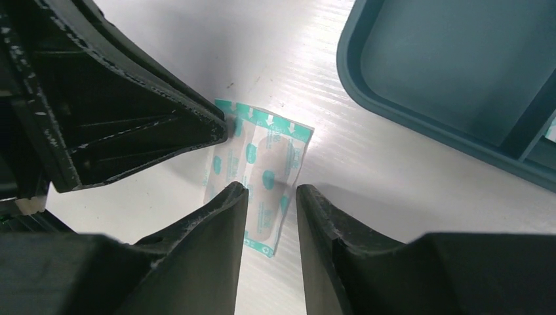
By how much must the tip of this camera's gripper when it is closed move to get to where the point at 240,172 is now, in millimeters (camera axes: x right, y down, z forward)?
(-20, -8, 33)

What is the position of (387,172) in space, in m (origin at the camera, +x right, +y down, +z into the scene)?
(0.057, 0.009, 0.144)

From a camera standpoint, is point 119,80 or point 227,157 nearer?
point 119,80

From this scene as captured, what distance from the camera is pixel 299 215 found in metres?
0.15

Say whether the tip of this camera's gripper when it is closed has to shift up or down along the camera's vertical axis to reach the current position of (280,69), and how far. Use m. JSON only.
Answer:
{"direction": "up", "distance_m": 0.066}

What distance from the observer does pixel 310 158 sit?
160 mm

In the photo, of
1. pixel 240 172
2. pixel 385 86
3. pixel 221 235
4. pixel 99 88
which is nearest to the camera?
pixel 221 235

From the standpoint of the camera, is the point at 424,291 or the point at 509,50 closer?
the point at 424,291

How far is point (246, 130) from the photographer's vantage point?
174mm

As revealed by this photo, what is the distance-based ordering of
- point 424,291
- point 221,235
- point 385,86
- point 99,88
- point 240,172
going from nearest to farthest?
point 424,291
point 221,235
point 99,88
point 385,86
point 240,172

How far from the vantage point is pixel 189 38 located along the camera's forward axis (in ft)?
0.59

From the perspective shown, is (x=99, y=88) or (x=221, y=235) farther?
(x=99, y=88)

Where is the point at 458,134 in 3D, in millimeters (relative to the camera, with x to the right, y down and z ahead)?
(72, -8, 111)

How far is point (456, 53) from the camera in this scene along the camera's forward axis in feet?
0.40

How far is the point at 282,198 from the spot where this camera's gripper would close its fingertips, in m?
0.03

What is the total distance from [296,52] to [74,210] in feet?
0.87

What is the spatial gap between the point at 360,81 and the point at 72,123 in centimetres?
12.6

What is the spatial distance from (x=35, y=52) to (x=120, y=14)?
129mm

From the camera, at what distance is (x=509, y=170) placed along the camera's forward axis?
0.10m

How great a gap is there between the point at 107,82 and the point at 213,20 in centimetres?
8.2

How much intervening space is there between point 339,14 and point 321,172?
0.268 ft

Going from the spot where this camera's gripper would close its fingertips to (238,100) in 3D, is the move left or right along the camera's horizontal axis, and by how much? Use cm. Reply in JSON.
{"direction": "left", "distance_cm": 2.0}

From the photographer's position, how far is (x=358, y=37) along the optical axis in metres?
0.12

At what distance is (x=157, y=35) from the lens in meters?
0.19

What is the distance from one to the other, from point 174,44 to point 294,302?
186 mm

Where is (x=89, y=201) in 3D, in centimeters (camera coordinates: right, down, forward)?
(-17.3, 4.2, 26.0)

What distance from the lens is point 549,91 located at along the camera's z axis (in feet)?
0.35
